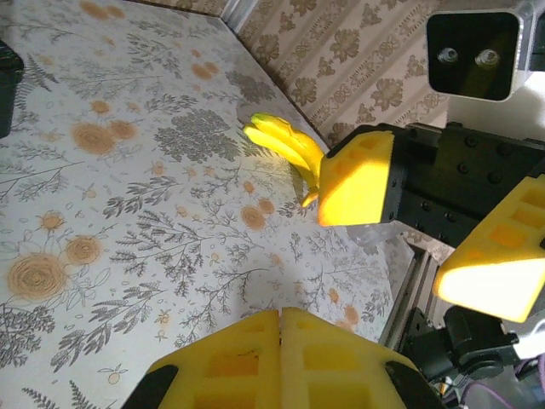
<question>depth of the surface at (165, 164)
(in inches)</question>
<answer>16.8 in</answer>
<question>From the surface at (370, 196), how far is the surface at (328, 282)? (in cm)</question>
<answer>32.6 cm</answer>
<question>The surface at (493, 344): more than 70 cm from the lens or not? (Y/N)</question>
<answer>N</answer>
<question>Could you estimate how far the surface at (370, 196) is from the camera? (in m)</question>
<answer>0.190 m</answer>
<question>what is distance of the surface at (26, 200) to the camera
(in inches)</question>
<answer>11.7 in</answer>
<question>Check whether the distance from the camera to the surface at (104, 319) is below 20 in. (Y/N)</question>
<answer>Y</answer>
